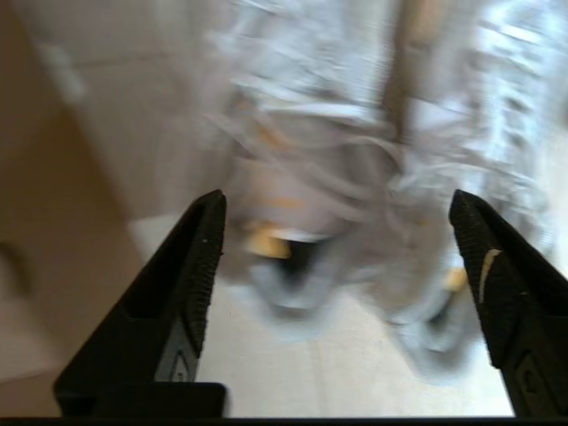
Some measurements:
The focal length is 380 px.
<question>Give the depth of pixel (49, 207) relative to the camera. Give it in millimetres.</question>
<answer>291 mm from the camera.</answer>
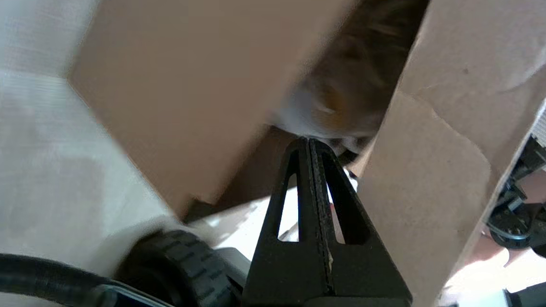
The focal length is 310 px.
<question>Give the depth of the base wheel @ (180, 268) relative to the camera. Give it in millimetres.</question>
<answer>346 mm from the camera.</answer>
